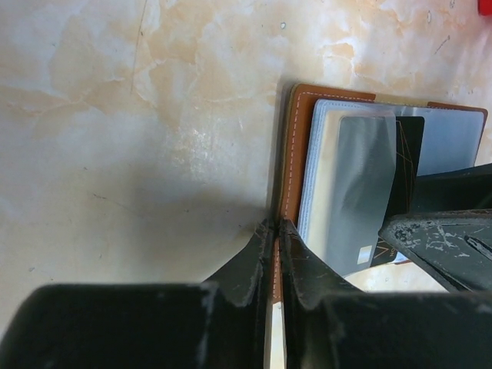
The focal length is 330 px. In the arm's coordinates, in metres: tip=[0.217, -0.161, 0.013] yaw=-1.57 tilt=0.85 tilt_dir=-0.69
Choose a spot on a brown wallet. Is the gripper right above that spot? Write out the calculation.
Brown wallet: pixel (307, 94)
Going straight down, the gripper lands at: (270, 224)
Gap right in the picture ≈ 0.014 m
Gap up in the picture ≈ 0.058 m
Picture right, in the arm's axes = (cos(yaw), sin(yaw)) = (cos(-1.57), sin(-1.57)) = (0.001, -1.000)
Picture up, in the arm's axes = (-sin(yaw), cos(yaw)) = (1.000, 0.001)
Move = gap right × picture right + gap up × picture up = 0.014 × (0.001, -1.000) + 0.058 × (1.000, 0.001) = (0.058, -0.014) m
Target = tip + move = (0.217, -0.161) + (0.058, -0.014) = (0.275, -0.175) m
Length of the move = √(0.058² + (-0.014)²) = 0.060 m
Lined up (within 0.02 m)? 0.060 ≥ 0.02, so no
